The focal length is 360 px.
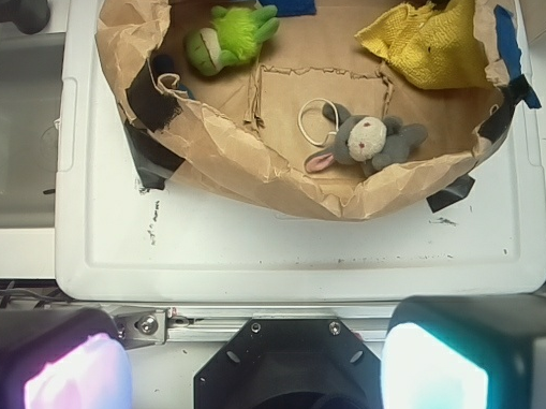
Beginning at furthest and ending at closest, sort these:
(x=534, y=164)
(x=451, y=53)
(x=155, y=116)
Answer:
1. (x=534, y=164)
2. (x=451, y=53)
3. (x=155, y=116)

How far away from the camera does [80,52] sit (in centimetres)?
29.2

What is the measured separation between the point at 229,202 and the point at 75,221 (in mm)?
130

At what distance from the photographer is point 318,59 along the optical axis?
297 mm

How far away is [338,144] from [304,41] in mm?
102

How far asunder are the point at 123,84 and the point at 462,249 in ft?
0.908

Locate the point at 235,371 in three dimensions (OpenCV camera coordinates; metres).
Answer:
(-0.028, 0.126, 0.261)

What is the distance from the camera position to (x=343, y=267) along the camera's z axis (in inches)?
11.29

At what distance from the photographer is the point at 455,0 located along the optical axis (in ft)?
0.804

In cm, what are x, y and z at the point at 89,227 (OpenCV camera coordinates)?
(-15.2, 1.9, 28.1)

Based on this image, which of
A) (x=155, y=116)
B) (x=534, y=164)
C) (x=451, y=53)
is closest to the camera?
(x=155, y=116)

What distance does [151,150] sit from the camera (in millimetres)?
226

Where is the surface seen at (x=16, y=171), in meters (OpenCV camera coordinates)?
(-0.281, -0.037, 0.358)

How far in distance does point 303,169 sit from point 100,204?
0.557 feet

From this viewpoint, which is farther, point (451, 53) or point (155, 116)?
point (451, 53)

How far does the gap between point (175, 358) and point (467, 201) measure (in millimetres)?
273

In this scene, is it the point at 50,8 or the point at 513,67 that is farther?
the point at 50,8

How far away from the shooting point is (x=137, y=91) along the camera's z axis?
0.555 ft

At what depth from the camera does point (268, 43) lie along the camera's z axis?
297mm

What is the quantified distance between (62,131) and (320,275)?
0.248 meters

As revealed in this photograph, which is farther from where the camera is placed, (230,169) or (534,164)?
(534,164)

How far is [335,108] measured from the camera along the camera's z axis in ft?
0.894

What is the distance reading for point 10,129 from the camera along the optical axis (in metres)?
0.361
